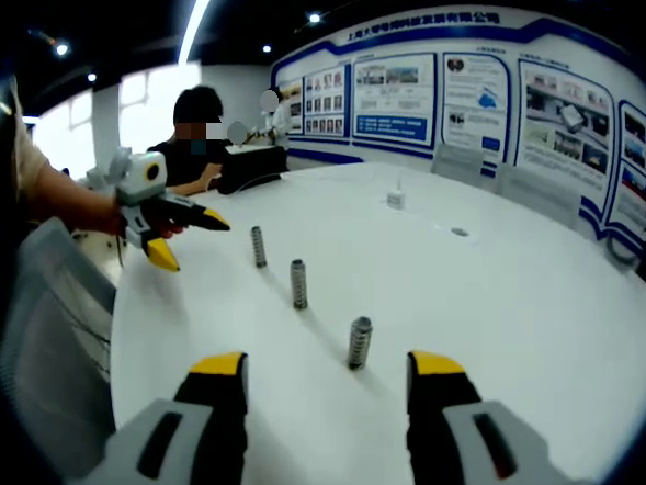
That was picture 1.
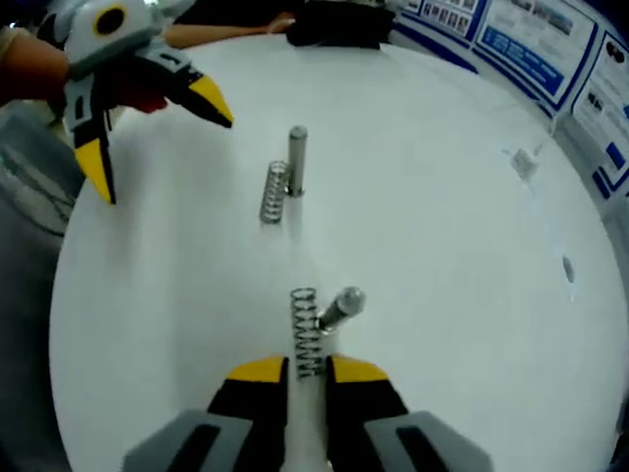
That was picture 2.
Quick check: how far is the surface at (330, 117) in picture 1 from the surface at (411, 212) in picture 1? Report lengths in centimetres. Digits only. 302
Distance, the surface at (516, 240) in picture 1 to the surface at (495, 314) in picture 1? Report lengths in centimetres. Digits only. 30
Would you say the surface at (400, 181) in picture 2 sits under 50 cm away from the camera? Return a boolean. True
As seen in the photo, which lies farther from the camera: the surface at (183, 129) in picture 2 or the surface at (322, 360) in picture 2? surface at (183, 129) in picture 2
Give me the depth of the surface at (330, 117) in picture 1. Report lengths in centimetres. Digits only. 299
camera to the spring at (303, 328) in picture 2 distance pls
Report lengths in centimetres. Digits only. 14
